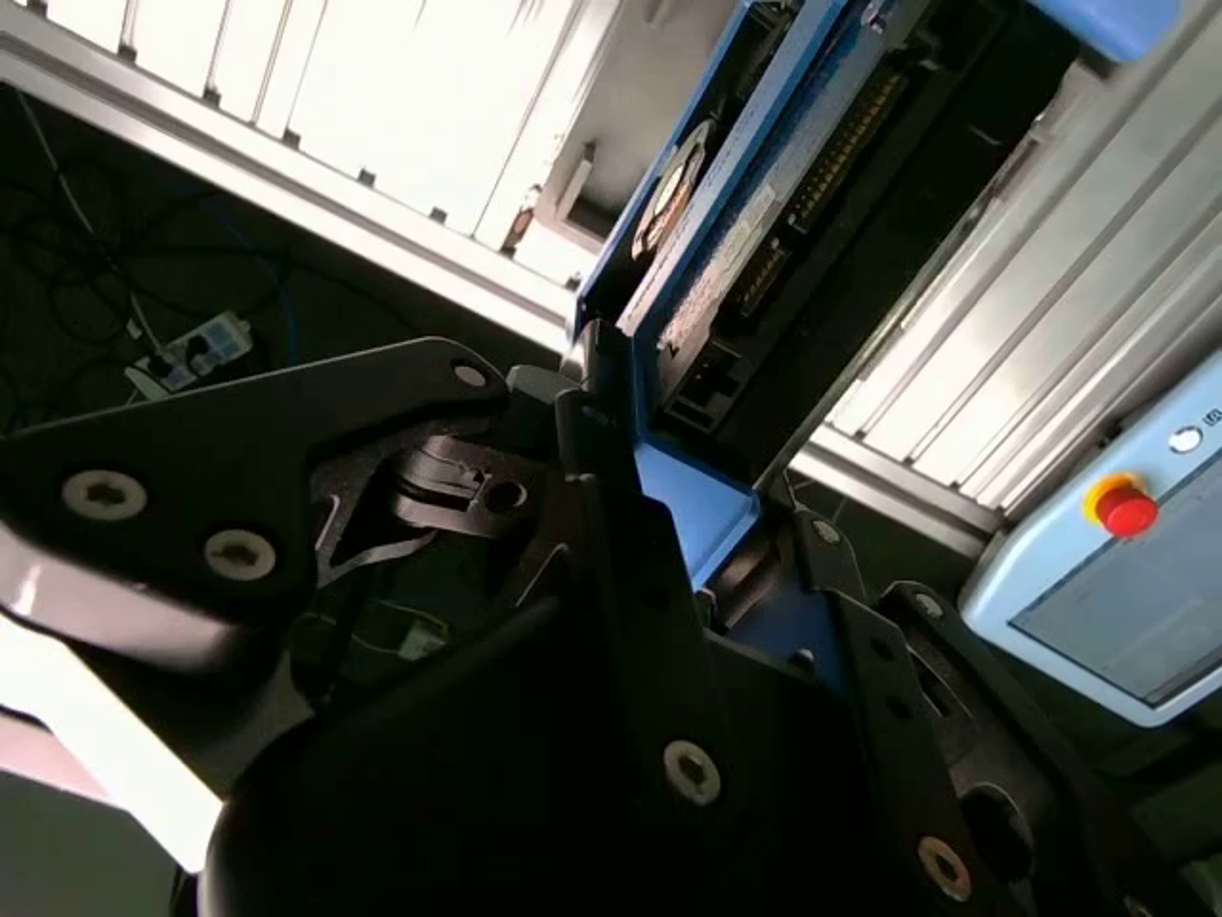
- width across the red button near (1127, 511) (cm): 3
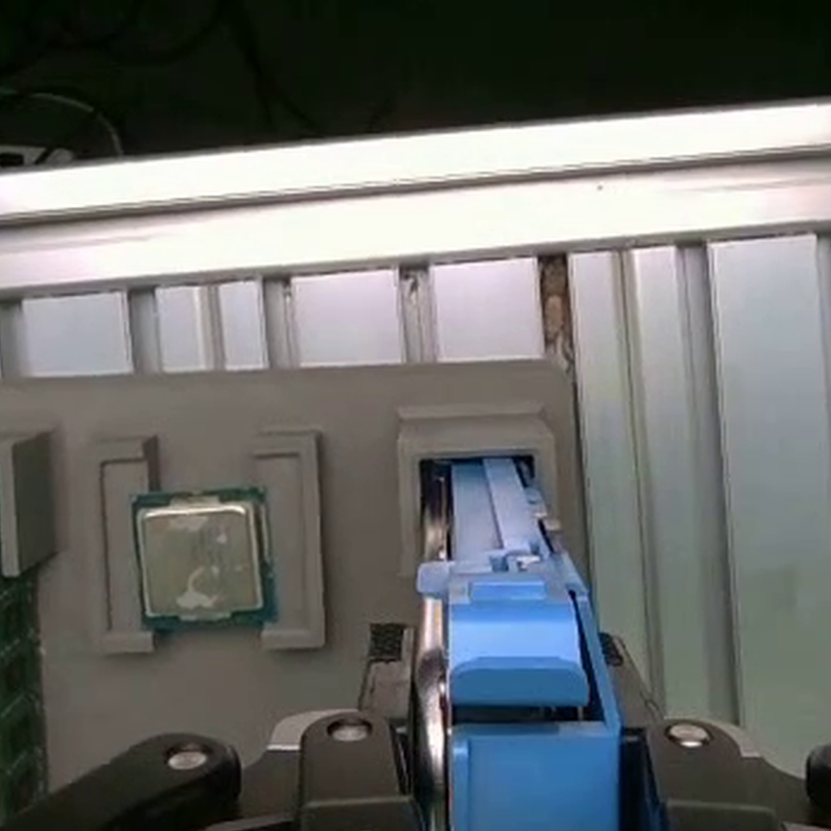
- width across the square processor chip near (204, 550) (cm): 4
